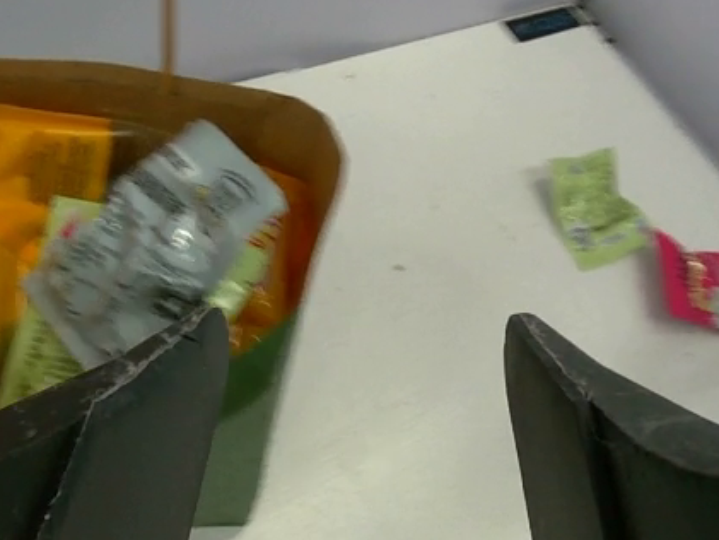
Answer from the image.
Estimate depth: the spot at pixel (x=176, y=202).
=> 23 centimeters
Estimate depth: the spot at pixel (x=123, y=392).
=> 10 centimeters
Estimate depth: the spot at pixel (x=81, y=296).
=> 24 centimeters
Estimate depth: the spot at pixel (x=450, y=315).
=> 54 centimeters
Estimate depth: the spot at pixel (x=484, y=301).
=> 55 centimeters
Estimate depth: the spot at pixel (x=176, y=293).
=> 22 centimeters
